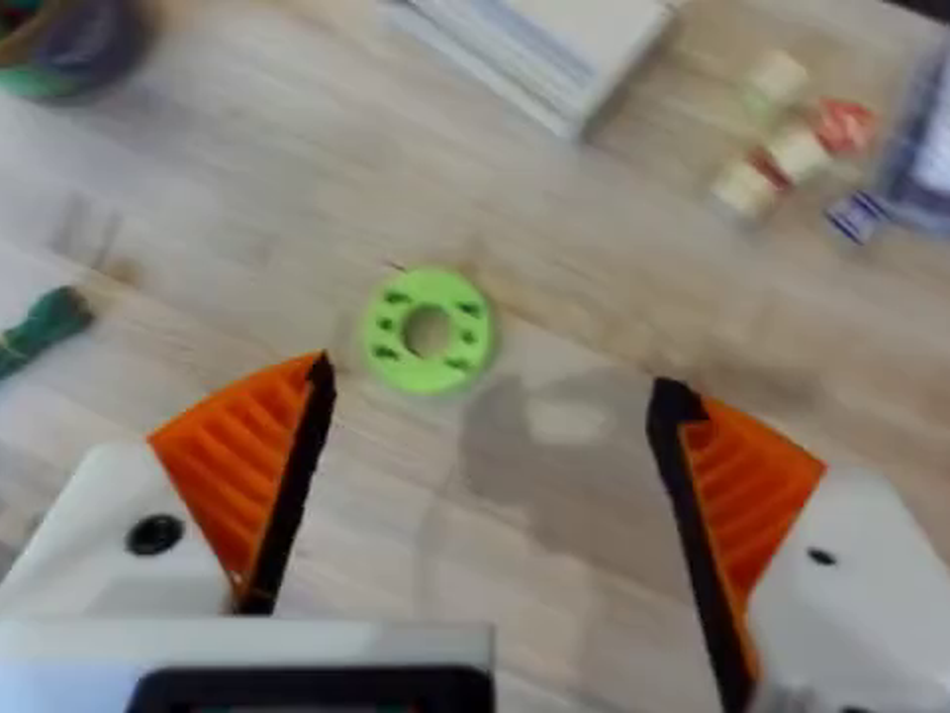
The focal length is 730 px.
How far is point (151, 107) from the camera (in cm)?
53.9
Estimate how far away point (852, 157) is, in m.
0.51
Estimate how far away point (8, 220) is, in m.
0.54
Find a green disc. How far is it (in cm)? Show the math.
Position in the image: (428, 288)
Edge pixels: (363, 330), (491, 330)
Size in the image = 491 - 363 = 128 px
True size ~ 8.8 cm
Depth = focal length * true size / size in the image = 730 * 8.8 / 128 = 50.2 cm
